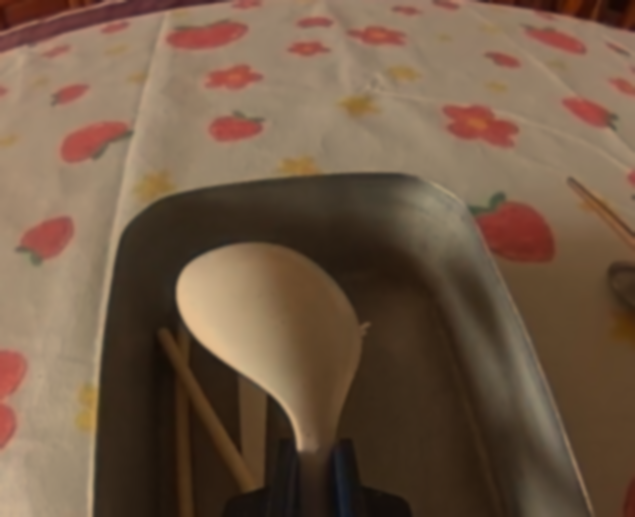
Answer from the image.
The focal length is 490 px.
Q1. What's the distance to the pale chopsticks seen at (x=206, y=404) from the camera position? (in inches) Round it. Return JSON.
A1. {"estimate_in": 6}

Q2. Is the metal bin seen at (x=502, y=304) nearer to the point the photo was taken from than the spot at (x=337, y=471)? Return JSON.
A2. {"estimate": false}

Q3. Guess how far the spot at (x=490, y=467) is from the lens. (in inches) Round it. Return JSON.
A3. {"estimate_in": 6}

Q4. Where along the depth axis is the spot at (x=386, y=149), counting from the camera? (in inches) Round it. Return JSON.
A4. {"estimate_in": 11}

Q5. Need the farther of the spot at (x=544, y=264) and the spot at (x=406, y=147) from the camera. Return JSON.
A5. {"estimate": "spot at (x=406, y=147)"}

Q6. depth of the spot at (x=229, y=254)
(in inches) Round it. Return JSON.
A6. {"estimate_in": 5}

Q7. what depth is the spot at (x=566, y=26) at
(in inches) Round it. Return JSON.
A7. {"estimate_in": 21}

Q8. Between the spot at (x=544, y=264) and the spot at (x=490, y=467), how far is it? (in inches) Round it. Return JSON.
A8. {"estimate_in": 5}

